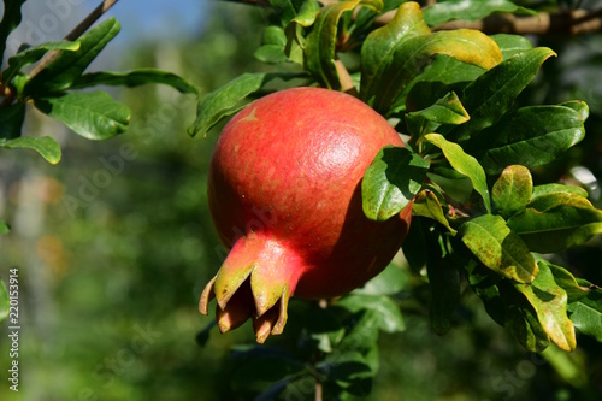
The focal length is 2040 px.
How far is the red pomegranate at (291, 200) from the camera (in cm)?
75.6
